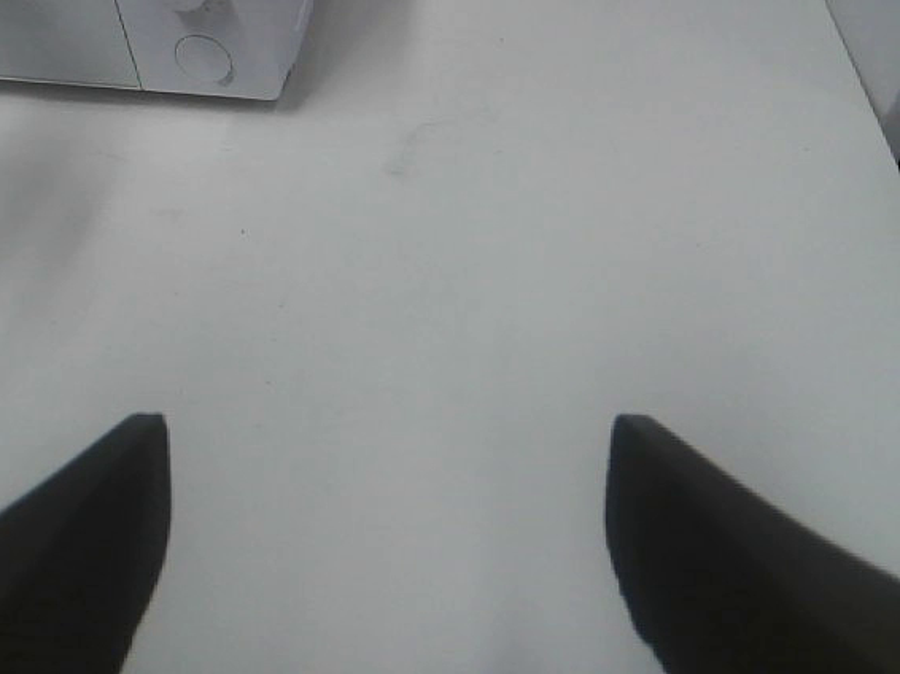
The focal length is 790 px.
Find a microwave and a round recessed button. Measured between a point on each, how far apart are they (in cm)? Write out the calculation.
Microwave: at (188, 2), depth ~ 44.9 cm
Round recessed button: at (202, 58), depth ~ 49.9 cm
Difference across the image ~ 1.9 cm
Depth difference = 49.9 - 44.9 = 5.0 cm
Straight-line distance = sqrt(difference across the image**2 + depth difference**2) = sqrt(1.9**2 + 5.0**2) = 5.3 cm
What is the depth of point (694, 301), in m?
0.43
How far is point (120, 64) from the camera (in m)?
0.51
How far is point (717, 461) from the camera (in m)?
0.37
